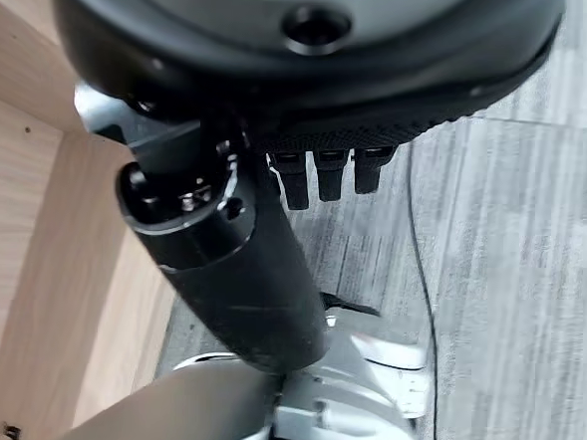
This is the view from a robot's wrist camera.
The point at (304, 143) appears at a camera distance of 3in.
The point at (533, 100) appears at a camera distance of 22in.
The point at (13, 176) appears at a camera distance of 22in.
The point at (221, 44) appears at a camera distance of 2in.
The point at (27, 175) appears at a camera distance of 23in.
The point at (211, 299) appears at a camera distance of 3in.
